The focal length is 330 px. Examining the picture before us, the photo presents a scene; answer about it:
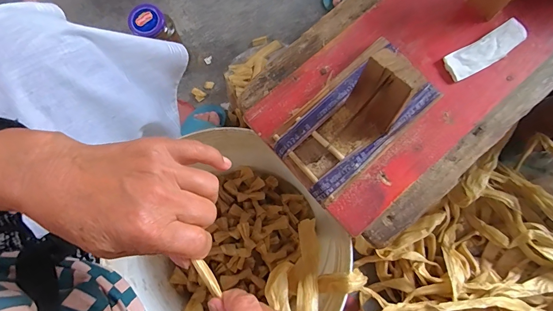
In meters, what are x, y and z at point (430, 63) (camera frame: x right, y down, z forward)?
(0.165, -0.099, 0.356)

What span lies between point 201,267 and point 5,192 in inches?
5.34

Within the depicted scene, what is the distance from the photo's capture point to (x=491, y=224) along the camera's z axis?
672 millimetres

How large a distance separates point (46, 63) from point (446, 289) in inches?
28.84

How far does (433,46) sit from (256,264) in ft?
1.42

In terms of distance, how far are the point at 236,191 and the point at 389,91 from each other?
15.75 inches

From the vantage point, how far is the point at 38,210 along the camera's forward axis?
0.694 ft

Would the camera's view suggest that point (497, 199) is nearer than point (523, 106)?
No

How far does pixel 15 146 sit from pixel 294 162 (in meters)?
0.21

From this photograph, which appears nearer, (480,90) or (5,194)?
(5,194)

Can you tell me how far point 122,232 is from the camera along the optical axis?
210 millimetres

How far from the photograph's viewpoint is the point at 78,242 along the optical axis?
0.698 feet

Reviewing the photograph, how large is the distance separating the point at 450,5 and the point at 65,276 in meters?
0.50

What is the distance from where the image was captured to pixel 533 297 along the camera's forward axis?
0.62 m

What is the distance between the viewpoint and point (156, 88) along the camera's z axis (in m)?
0.56

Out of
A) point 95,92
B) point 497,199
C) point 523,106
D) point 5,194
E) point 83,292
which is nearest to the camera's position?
point 5,194

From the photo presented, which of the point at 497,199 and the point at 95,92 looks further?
the point at 497,199

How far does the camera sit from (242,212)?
0.60 meters

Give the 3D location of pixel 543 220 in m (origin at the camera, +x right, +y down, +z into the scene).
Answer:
(0.530, 0.129, 0.659)

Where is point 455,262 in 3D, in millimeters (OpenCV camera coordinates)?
(355, 211, 658)

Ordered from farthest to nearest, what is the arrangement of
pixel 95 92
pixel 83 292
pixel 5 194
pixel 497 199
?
pixel 497 199
pixel 95 92
pixel 83 292
pixel 5 194

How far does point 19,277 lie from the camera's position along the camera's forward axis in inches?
12.85

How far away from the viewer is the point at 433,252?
0.70 meters
